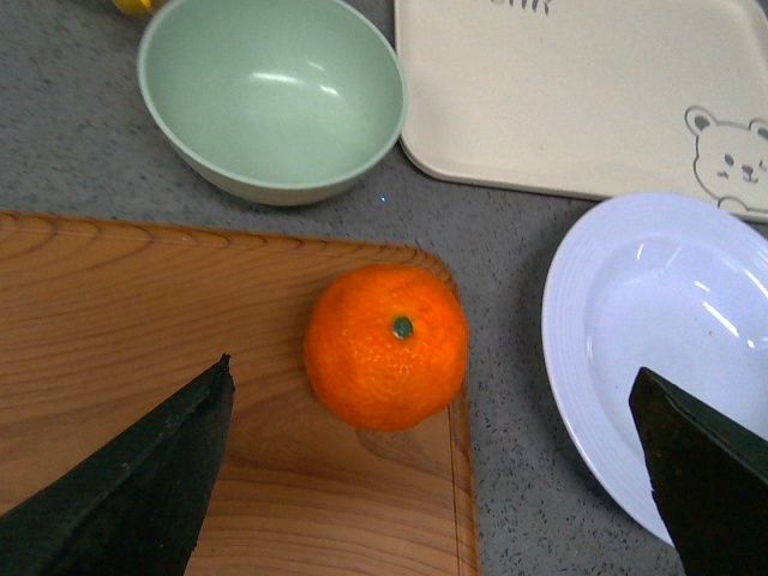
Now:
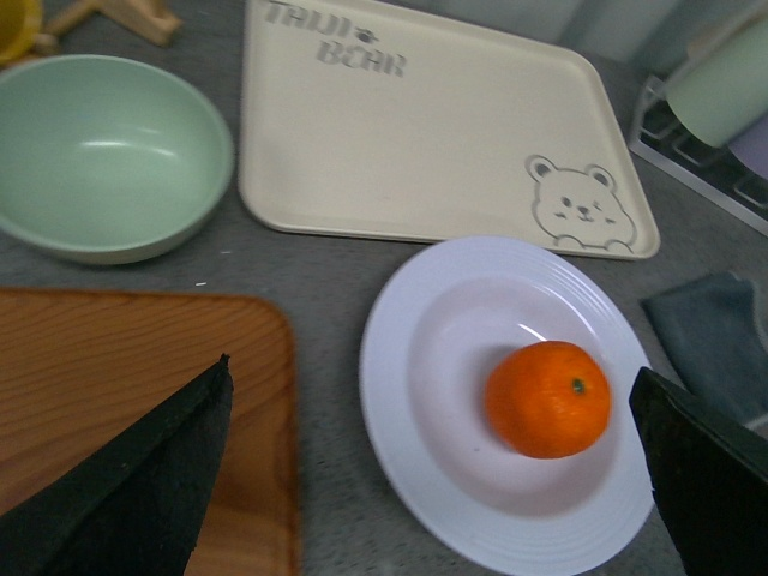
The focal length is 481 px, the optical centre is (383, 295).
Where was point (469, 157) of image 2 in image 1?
[624, 106]
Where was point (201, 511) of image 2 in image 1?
on the gripper
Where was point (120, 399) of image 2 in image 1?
[296, 347]
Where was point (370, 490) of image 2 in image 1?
[538, 458]
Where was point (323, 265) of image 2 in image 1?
[480, 218]
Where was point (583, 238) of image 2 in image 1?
[747, 200]
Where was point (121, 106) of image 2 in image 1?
[282, 36]
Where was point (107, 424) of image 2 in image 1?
[285, 372]
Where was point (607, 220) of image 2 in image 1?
out of view
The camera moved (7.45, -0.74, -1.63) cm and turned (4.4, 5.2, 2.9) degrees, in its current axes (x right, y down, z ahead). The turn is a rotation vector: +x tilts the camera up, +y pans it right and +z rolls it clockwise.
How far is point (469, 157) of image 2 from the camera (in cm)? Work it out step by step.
Same point in image 1: (624, 106)
Lens distortion: small
Corrected for the turn = (624, 106) rotated by (-4.4, -5.2, -2.9) degrees = (558, 144)
Shift in x = 558 - 469 = 89 px
Pixels from centre = 558 - 383 = 175 px
Depth = (focal length * move right - pixels from centre * move ahead) / shift = (481 * 7.45 - 175 * (-1.63)) / 89 = (3583.45 - (-285.25)) / 89 = 3868.7 / 89 = 43.5 cm
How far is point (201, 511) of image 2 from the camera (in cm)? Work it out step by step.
Same point in image 1: it moves with the camera, so can't triangulate
Depth: about 8.8 cm
